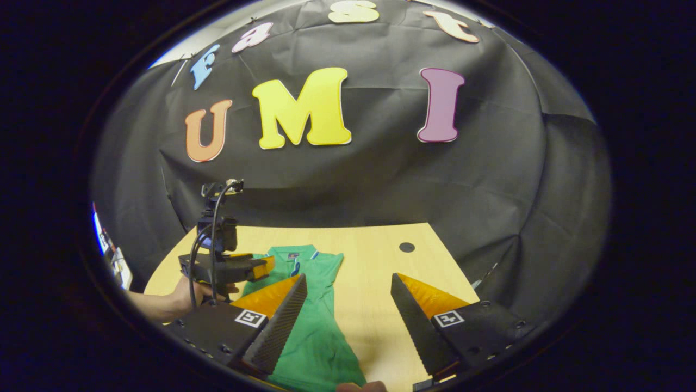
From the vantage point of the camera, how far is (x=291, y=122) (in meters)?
0.508

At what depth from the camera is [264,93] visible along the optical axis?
1.487 ft

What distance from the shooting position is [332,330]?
27.7 centimetres

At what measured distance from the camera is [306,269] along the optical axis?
450 millimetres

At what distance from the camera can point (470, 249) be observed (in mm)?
557

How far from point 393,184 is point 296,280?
532 millimetres

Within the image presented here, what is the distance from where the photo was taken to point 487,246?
1.668ft

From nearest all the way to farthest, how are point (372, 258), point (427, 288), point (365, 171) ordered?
point (427, 288) < point (372, 258) < point (365, 171)

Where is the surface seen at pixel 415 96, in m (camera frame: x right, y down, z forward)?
(0.205, -0.366, 0.416)

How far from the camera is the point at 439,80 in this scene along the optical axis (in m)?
0.367

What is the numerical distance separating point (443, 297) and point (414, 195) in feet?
1.846

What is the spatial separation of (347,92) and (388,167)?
1.034ft

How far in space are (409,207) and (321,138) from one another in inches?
17.00

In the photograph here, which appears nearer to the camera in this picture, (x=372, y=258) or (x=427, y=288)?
(x=427, y=288)

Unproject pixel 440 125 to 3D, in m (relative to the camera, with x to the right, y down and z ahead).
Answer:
(0.293, -0.273, 0.454)

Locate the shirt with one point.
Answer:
[315, 331]

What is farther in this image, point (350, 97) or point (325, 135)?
point (325, 135)

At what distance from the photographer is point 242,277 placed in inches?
9.35
